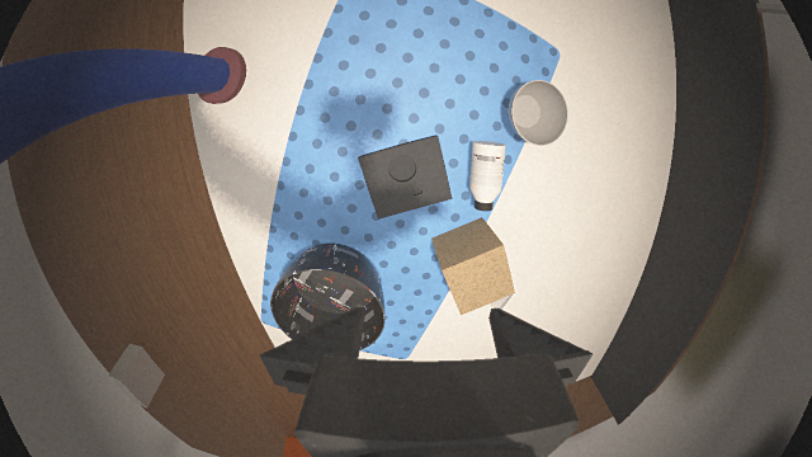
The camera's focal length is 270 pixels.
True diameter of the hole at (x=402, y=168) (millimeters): 40
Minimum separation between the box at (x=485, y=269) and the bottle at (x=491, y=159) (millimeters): 26
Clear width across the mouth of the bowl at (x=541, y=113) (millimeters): 91
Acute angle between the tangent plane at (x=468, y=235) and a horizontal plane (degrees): 90
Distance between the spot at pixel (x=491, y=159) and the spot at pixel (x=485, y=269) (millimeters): 153
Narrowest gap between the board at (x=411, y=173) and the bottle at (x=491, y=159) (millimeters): 29
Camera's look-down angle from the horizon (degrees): 64
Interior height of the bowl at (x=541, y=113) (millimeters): 47
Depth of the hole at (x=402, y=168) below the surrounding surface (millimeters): 10
